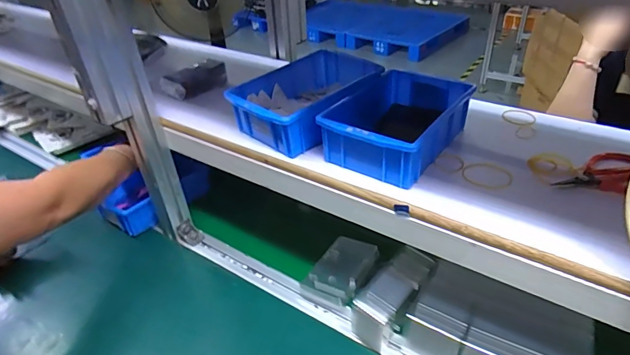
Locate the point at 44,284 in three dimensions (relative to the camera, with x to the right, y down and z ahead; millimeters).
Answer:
(-476, 188, 745)

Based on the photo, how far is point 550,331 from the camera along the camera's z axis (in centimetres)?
48.1

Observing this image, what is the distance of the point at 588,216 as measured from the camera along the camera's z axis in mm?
409

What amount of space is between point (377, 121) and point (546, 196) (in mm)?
240

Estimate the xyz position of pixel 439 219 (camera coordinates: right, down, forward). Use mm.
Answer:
(132, 45, 431)

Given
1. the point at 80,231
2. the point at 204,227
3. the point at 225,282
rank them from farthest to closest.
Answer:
the point at 204,227
the point at 80,231
the point at 225,282

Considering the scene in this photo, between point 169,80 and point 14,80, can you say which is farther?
point 14,80

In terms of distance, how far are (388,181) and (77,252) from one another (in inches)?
24.21

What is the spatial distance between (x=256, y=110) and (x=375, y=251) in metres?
0.307

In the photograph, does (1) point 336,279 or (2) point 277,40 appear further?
(2) point 277,40

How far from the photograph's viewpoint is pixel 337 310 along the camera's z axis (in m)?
0.608

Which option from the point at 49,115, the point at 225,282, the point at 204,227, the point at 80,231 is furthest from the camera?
the point at 49,115

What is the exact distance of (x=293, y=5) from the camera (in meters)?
0.824

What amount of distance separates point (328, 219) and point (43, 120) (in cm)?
80.8

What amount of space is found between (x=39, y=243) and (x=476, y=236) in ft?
2.473

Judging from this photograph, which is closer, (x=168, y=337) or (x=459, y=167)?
(x=459, y=167)

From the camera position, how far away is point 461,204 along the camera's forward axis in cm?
44.6

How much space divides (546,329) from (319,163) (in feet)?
1.118

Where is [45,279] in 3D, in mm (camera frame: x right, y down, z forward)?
(-476, 180, 749)

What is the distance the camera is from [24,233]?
1.877 feet

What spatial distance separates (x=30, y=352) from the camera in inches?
23.17

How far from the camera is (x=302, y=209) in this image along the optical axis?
1.085 metres

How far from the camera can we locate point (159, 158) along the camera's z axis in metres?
0.683
